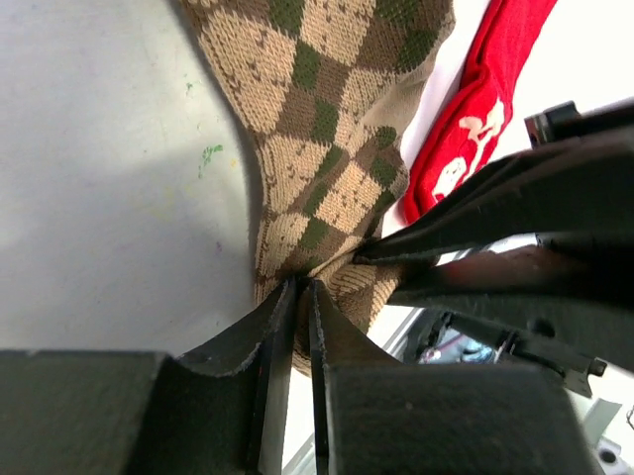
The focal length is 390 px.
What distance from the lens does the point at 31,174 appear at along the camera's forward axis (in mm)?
72

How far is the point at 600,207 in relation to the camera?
89 millimetres

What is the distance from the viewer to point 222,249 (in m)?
0.122

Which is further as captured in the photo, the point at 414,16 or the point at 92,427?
the point at 414,16

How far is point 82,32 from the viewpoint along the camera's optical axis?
0.070 metres

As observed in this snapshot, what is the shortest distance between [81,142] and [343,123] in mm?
79

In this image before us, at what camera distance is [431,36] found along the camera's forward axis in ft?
0.399

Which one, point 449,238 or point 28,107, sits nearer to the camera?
point 28,107

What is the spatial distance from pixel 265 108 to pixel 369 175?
59mm

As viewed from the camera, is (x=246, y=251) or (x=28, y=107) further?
(x=246, y=251)

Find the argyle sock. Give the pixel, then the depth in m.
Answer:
(327,148), 0.130 m

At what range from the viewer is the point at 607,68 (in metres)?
0.479

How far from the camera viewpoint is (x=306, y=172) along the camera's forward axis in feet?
0.420

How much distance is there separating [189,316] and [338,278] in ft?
0.210

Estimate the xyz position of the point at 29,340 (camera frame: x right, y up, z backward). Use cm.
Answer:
(-6.3, -2.2, -8.4)

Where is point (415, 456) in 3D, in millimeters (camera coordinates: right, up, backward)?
(8, -17, -30)

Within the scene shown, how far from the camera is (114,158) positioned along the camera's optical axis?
3.29 inches

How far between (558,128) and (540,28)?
0.175 m
